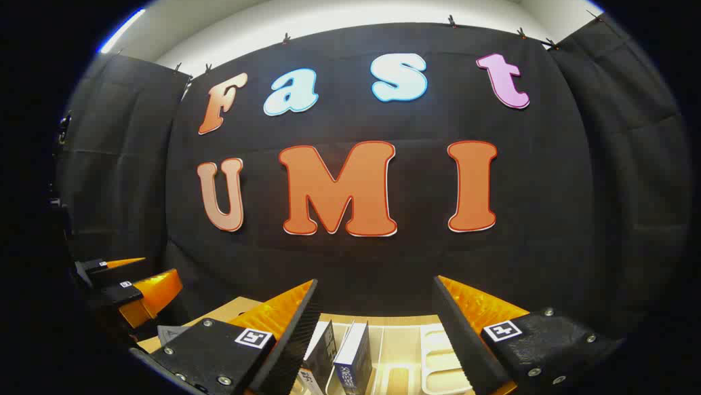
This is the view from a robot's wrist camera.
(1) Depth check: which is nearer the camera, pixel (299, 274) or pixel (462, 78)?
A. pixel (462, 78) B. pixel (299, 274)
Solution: A
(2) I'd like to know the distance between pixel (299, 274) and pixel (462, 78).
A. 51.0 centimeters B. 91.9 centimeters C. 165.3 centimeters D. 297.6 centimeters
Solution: B
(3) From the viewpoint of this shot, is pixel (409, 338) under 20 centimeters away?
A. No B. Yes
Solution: A
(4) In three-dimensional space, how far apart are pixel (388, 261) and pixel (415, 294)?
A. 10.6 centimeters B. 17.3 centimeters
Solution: B
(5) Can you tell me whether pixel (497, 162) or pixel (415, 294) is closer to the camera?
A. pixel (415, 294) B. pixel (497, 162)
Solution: B
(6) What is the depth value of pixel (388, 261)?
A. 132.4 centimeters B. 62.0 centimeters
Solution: B
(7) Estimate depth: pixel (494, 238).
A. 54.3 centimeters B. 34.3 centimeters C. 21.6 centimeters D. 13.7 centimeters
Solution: A
